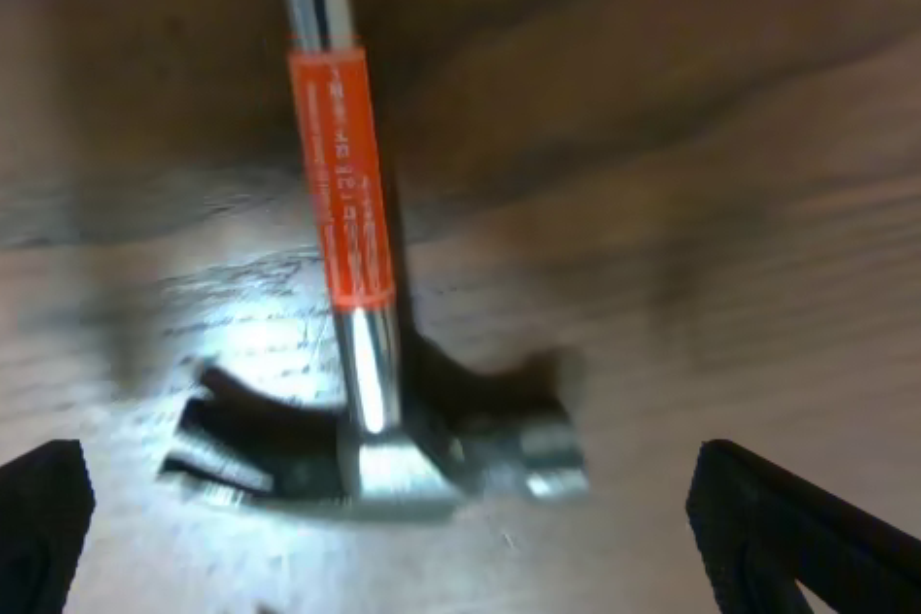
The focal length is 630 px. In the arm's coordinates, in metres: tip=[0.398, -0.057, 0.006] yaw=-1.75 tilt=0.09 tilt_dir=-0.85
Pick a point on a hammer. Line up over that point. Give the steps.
Hammer: at (387, 461)
Spot straight below the gripper: (381, 465)
Error right in the picture ≈ 0.001 m
Error up in the picture ≈ 0.000 m
Picture right, in the arm's axes = (cos(yaw), sin(yaw)) = (cos(-1.75), sin(-1.75)) = (-0.178, -0.984)
Picture up, in the arm's axes = (-sin(yaw), cos(yaw)) = (0.984, -0.178)
Move = error right × picture right + error up × picture up = 0.001 × (-0.178, -0.984) + 0.000 × (0.984, -0.178) = (0.000, -0.001) m
Target = tip + move = (0.398, -0.057) + (0.000, -0.001) = (0.398, -0.058) m
Length of the move = √(0.000² + (-0.001)²) = 0.001 m
Lined up before moving (within 0.02 m)? 0.001 < 0.02, so yes
